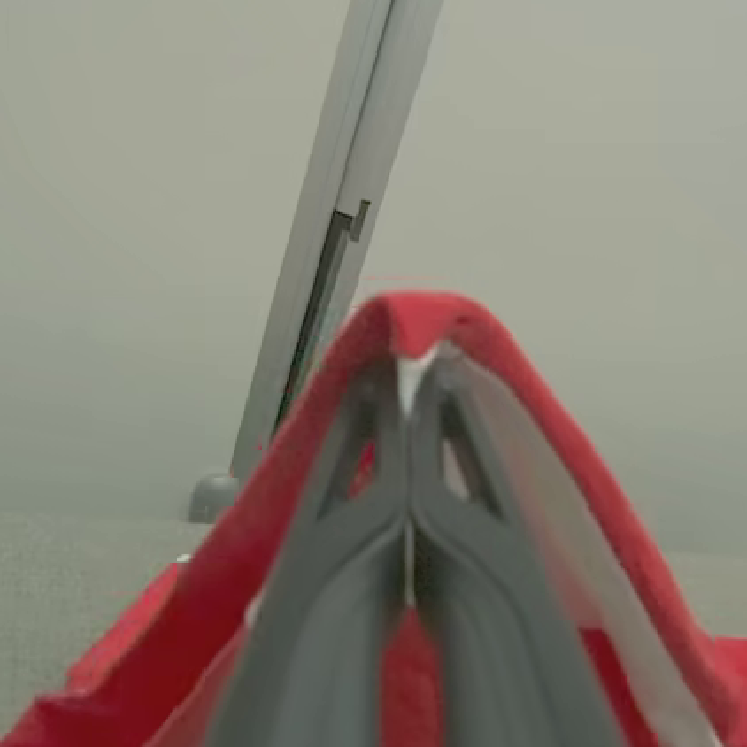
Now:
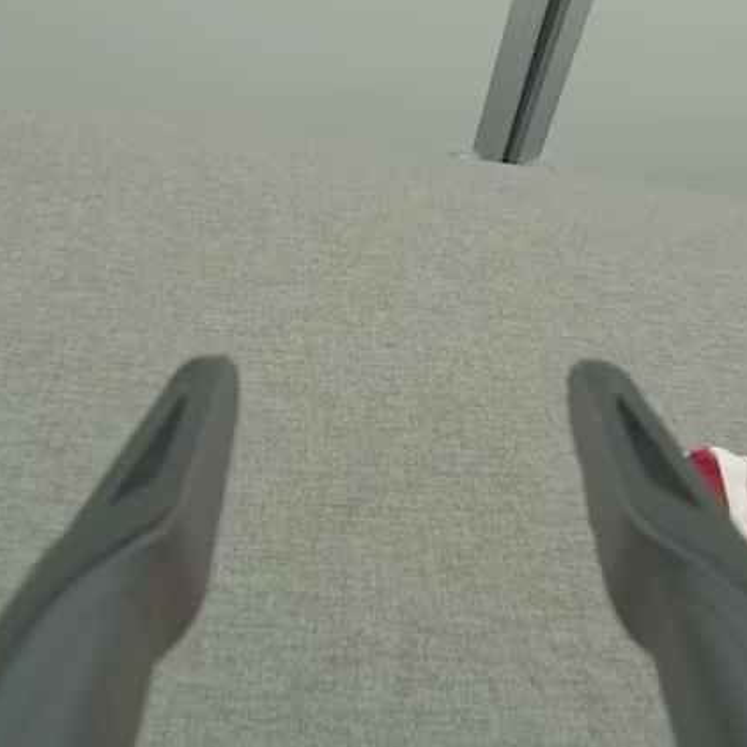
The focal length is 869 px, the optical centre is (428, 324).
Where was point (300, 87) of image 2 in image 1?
[33, 427]
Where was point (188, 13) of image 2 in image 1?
out of view
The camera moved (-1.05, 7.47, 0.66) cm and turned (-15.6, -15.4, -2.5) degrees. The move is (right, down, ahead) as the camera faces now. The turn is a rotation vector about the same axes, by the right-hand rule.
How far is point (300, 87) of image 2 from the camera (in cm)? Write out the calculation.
Match in image 1: (33, 427)
Lens distortion: small
Without the rotation = (33, 427) rotated by (15.6, 15.4, 2.5) degrees = (290, 177)
Disparity in y = 177 - 87 = 90 px
Pixels from centre = 177 - 324 = -147 px
Depth = (focal length * move down - pixels from centre * move ahead) / disparity = (869 * 7.47 - (-147) * 0.66) / 90 = (6491.43 - (-97.02)) / 90 = 6588.45 / 90 = 73.2 cm
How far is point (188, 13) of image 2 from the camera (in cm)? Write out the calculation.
Match in image 1: out of view, so can't triangulate
Estimated depth ≈ 68.1 cm
